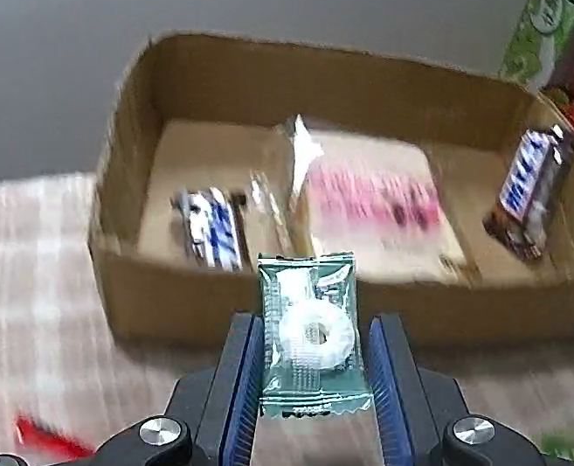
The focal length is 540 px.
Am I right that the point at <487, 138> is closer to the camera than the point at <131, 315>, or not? No.
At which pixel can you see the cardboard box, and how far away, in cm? <188, 301>, 20.0 centimetres
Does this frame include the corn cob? No.
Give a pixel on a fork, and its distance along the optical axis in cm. Not visible.
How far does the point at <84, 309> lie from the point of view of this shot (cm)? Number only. 23.7
